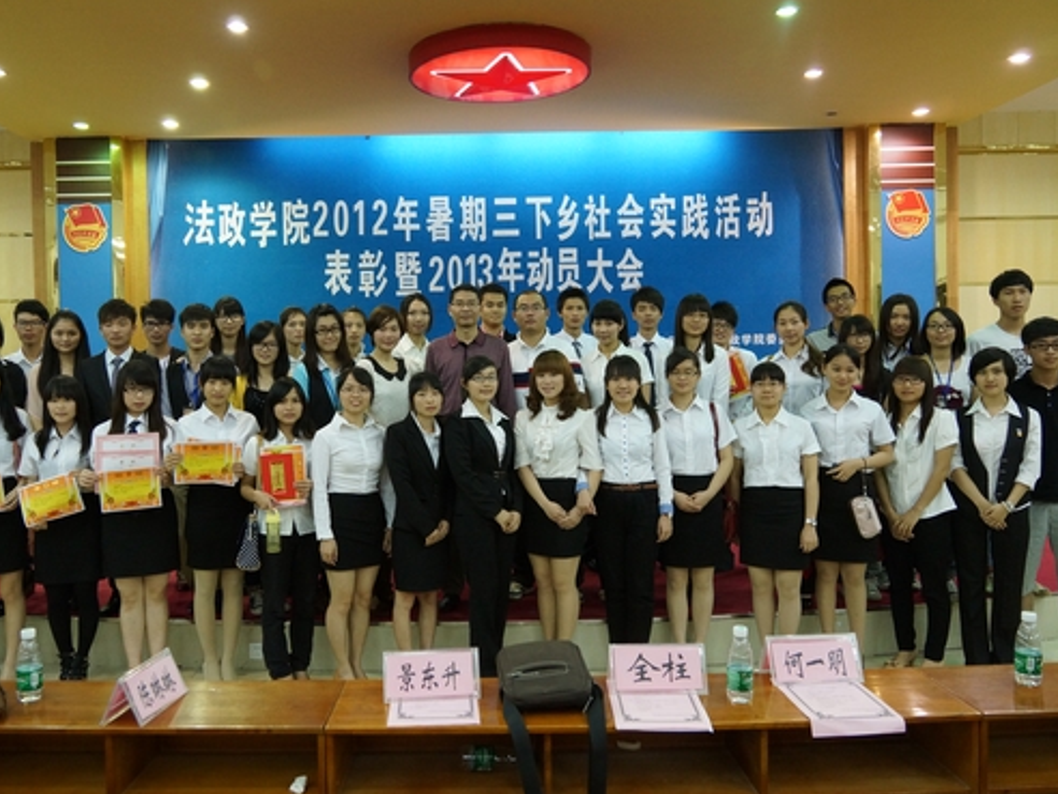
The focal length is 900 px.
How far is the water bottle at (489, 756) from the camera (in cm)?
213.0
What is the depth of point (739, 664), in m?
2.466
